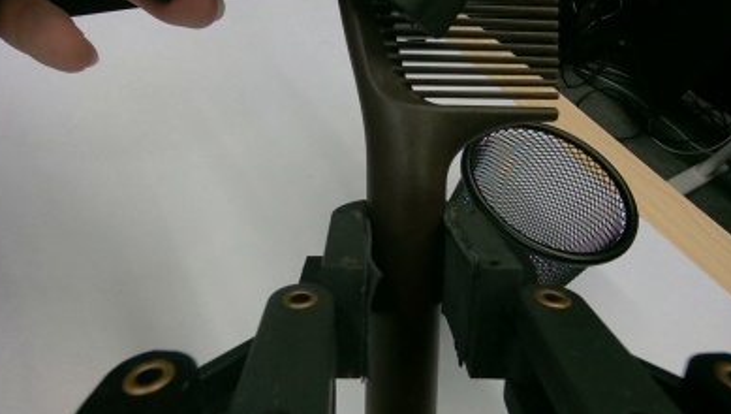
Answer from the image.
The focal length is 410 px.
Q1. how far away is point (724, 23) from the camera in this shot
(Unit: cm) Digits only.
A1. 117.6

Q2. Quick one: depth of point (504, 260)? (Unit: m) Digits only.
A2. 0.070

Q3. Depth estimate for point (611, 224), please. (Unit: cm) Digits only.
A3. 20.0

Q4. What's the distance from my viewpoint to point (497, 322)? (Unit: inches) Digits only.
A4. 2.7

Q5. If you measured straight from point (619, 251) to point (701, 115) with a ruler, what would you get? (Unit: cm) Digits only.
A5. 191.0

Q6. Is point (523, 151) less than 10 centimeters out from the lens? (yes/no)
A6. No

